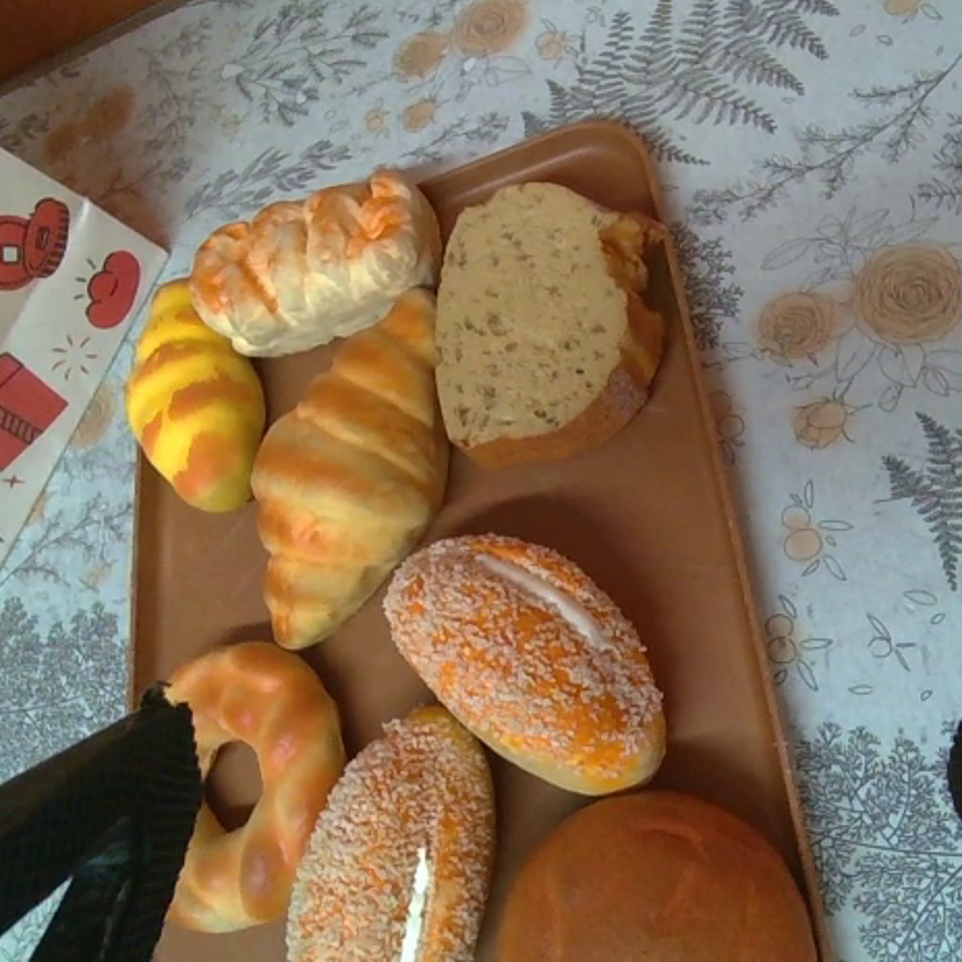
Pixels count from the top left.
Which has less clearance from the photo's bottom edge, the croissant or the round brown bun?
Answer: the round brown bun
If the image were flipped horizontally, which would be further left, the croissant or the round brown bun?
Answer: the round brown bun
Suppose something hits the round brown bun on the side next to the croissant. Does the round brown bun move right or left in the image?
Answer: right
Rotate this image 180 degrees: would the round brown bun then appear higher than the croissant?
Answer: yes
